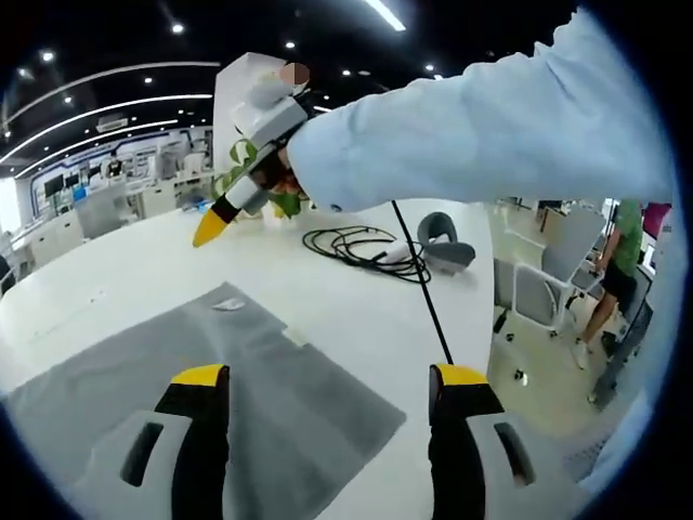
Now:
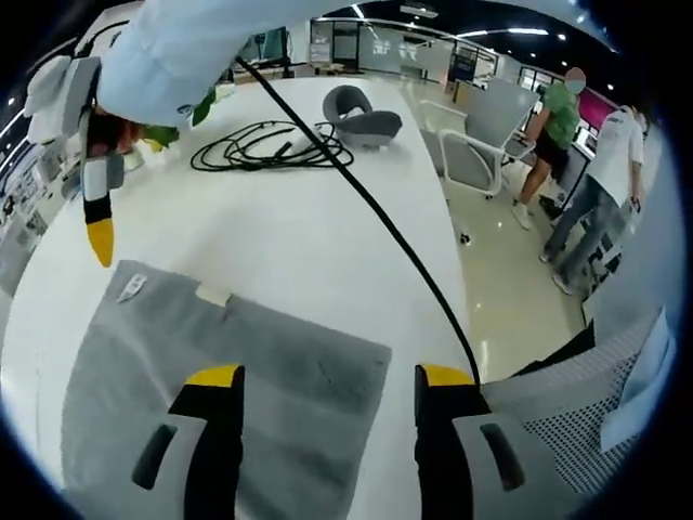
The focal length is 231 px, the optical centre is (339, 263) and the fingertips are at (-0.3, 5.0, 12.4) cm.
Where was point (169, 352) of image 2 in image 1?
[241, 358]
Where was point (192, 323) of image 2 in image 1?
[269, 347]
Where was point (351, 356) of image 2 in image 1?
[375, 410]
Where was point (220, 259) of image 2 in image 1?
[308, 317]
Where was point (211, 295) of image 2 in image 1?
[293, 337]
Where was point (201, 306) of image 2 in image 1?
[282, 340]
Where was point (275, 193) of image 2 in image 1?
[364, 288]
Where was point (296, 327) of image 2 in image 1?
[346, 379]
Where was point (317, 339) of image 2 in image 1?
[357, 391]
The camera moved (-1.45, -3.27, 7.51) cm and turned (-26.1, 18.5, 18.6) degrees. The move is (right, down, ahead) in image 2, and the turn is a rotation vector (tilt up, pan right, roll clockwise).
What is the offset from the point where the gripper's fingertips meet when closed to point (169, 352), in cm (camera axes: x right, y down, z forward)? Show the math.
Match in image 1: (241, 358)
Lens distortion: too large to triangulate
Depth by eye ≈ 15.3 cm
Right of the camera ≈ -15.2 cm
Down from the camera ≈ 8.0 cm
From the fingertips = (right, down, depth) − fingertips = (-15.2, 8.0, 15.3) − (-0.3, 5.0, 12.4) = (-14.9, 3.0, 2.9) cm
Would closing now pinch that exact spot? no
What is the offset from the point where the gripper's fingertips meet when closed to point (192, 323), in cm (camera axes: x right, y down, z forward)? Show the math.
Match in image 1: (269, 347)
Lens distortion: significant, but it mostly cancels in the depth
Corrected for the turn = (269, 347) rotated by (26.1, -18.5, -18.6) degrees = (203, 275)
Disparity in y = 275 − 323 = -48 px
Pixels from centre = 275 − 263 = 12 px
Depth = (focal length × move down − pixels from centre × move ahead) ÷ disparity = (231 × (-3.27) − 12 × 7.51) ÷ (-48) = (-755.37 − 90.12) ÷ (-48) = -845.49 ÷ (-48) = 17.6 cm
Right of the camera ≈ -13.6 cm
Down from the camera ≈ 5.5 cm
From the fingertips = (right, down, depth) − fingertips = (-13.6, 5.5, 17.6) − (-0.3, 5.0, 12.4) = (-13.3, 0.5, 5.2) cm
Would closing now pinch that exact spot? no
